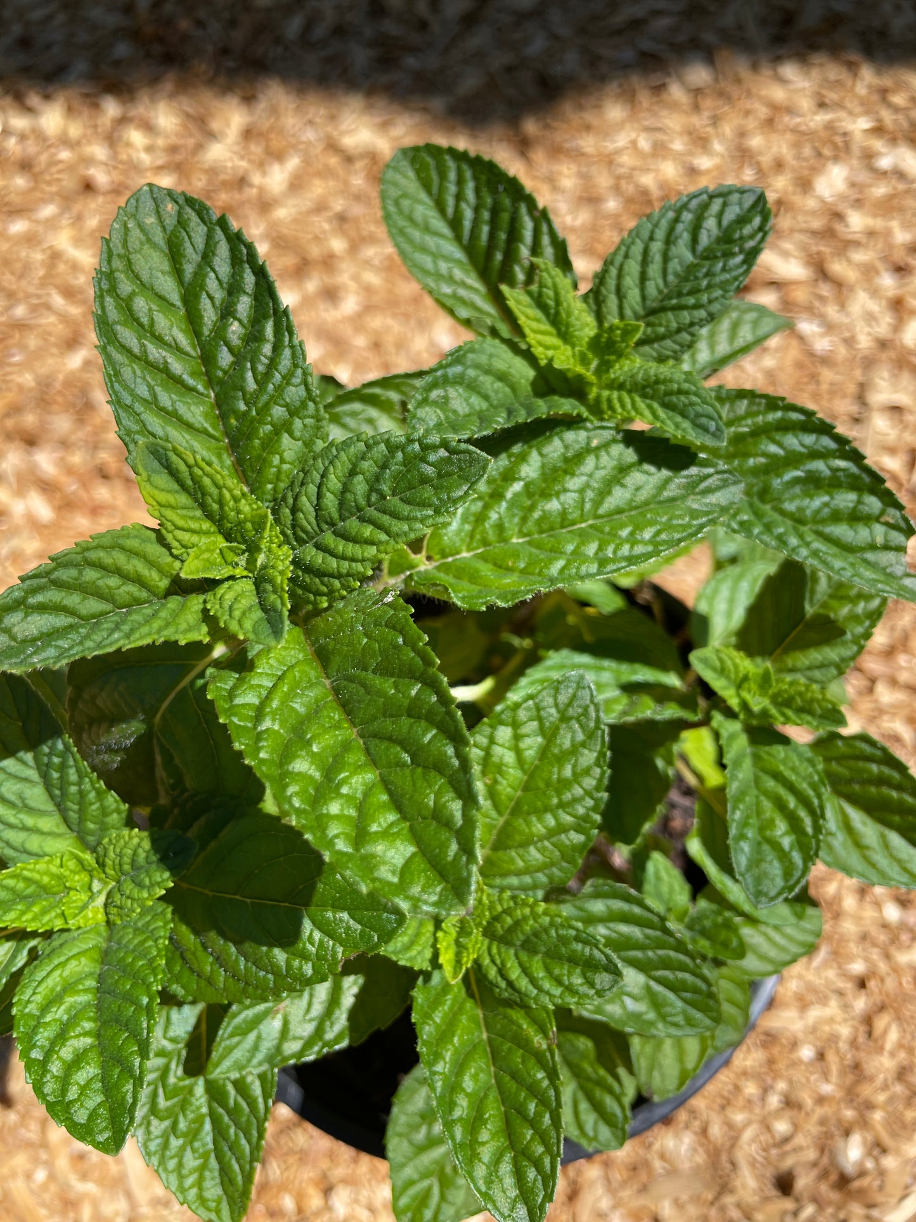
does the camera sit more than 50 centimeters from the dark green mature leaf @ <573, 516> no
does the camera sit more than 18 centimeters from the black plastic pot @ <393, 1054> yes
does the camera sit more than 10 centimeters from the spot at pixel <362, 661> yes
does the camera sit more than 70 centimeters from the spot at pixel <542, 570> no
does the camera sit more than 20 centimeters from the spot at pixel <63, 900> yes
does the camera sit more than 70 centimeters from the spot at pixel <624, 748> no
